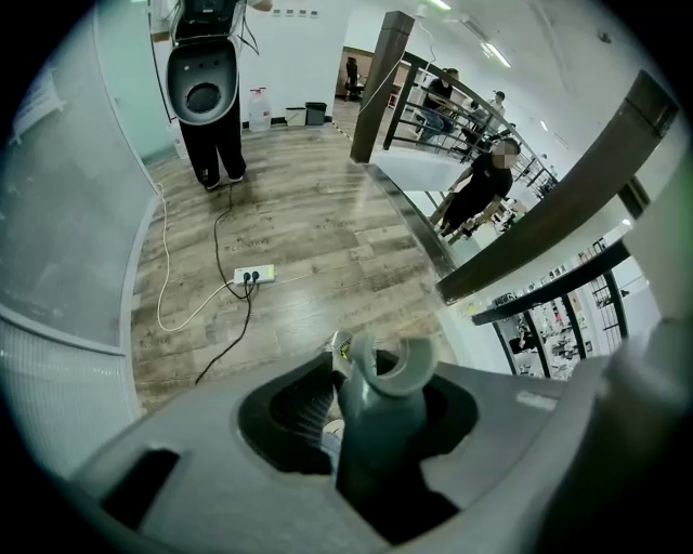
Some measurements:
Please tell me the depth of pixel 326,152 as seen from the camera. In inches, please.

Approx. 57.7 inches

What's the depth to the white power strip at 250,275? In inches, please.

Approx. 29.2 inches

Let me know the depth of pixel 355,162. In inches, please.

Approx. 56.9 inches

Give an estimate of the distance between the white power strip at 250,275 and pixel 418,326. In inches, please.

Approx. 35.9 inches

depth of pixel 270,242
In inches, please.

Approx. 34.9 inches

